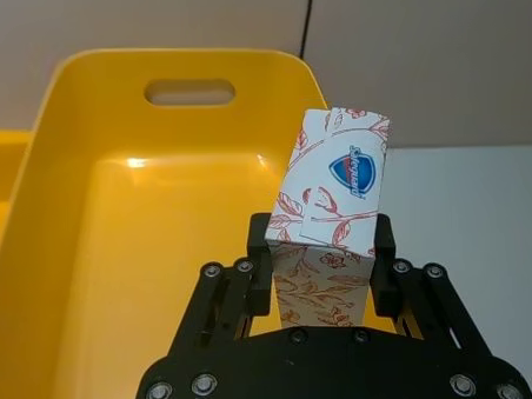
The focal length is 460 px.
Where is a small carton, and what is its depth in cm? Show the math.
Location: (321, 226)
Endpoints: (272, 212), (375, 224)
Span in the image = √((375 − 272)² + (224 − 212)²) = 104 px
Actual span ≈ 3.4 cm
Distance = focal length × actual span / span in the image = 460 × 3.4 / 104 = 15.0 cm
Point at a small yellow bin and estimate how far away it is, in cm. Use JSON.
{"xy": [137, 192], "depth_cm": 42.0}
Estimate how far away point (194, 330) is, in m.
0.129
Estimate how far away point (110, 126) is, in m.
0.419
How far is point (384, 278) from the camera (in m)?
0.149
